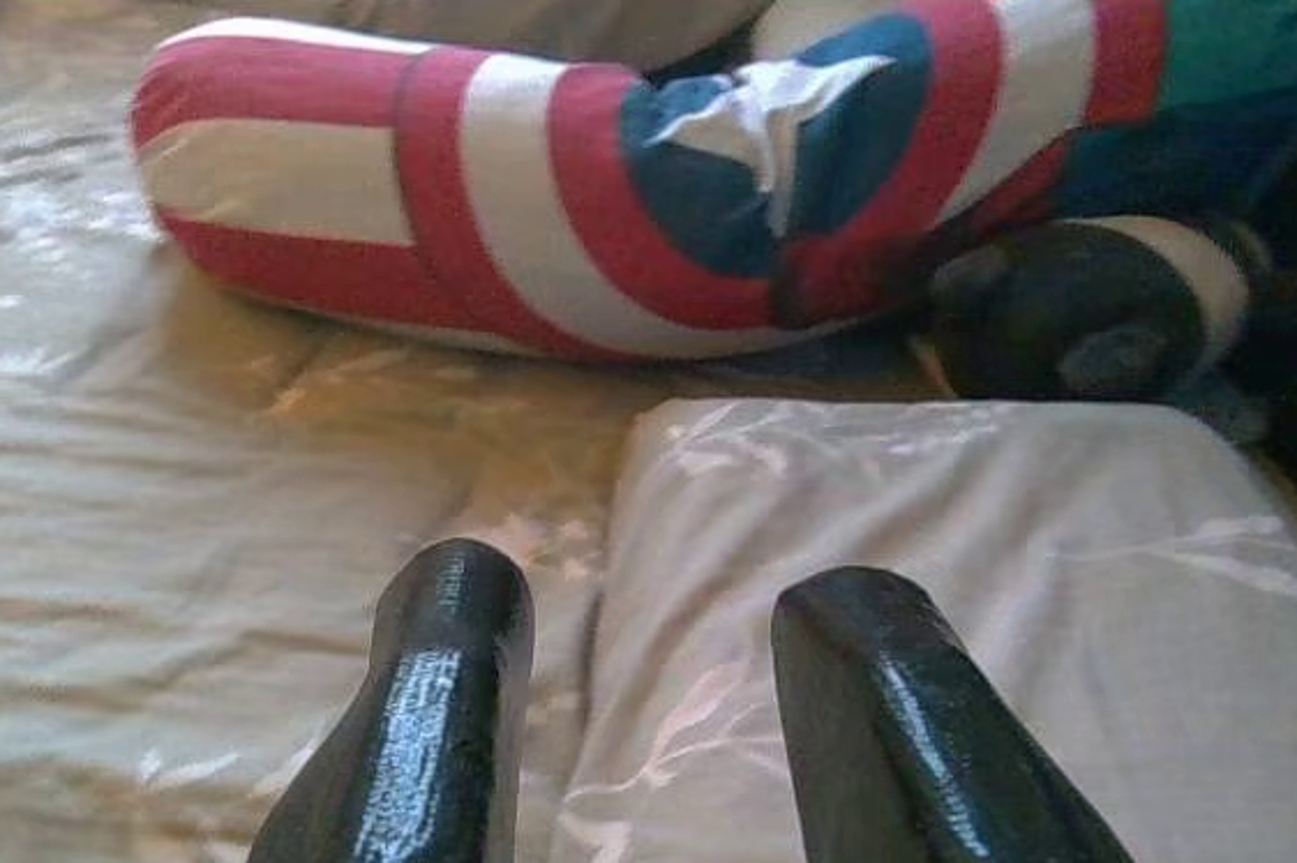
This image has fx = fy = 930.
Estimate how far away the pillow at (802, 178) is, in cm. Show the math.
Physical span ≈ 78.8 cm
Opposite edges: (150, 196), (1266, 166)
Span in the image = √((1266 - 150)² + (196 - 166)²) = 1116 px
Distance = focal length · physical span / span in the image = 930 · 78.8 / 1116 = 65.7 cm
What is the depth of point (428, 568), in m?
0.097
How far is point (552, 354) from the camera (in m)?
0.689
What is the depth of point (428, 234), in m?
0.620
